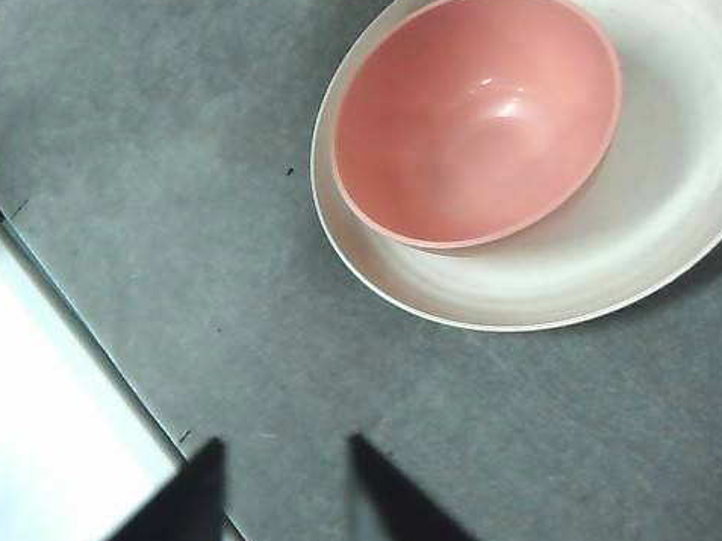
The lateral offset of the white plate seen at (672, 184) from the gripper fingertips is 17 centimetres right.
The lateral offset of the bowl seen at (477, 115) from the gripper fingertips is 10 centimetres right.
